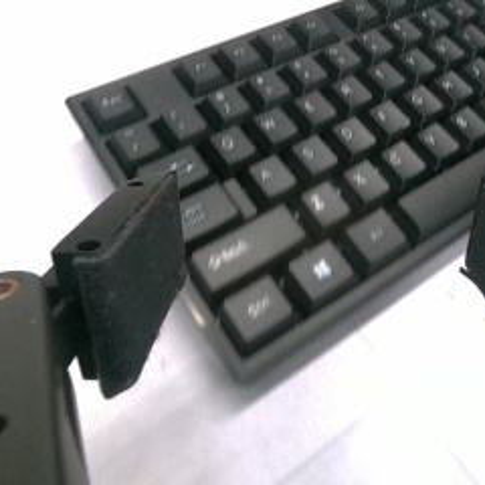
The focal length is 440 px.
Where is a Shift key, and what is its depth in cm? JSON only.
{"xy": [263, 243], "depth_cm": 14.4}
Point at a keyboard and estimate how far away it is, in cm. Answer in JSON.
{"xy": [330, 126], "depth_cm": 17.5}
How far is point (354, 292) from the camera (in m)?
0.14
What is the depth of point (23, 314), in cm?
6.6
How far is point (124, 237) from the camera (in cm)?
7.9
